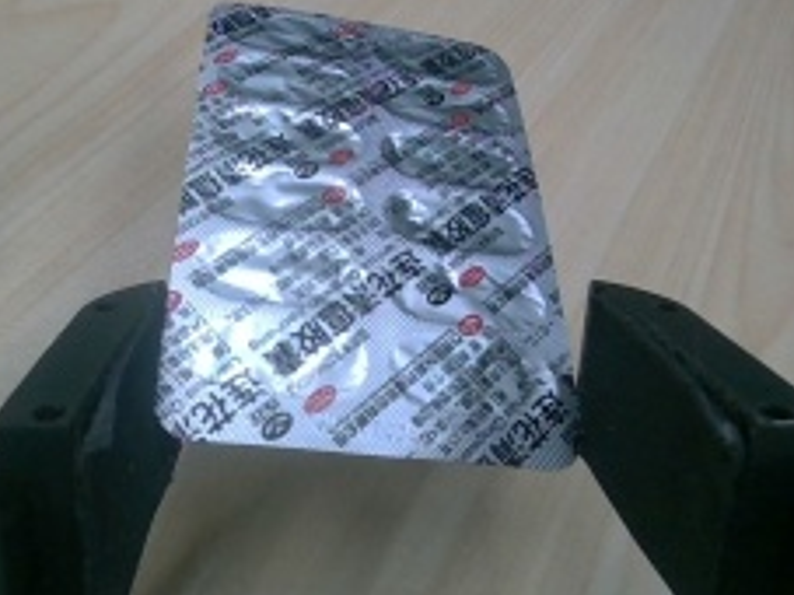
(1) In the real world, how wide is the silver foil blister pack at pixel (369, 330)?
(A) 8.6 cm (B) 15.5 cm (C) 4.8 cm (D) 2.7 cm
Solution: (C)
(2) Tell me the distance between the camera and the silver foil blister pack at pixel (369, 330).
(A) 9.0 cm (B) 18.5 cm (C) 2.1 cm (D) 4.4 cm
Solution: (A)
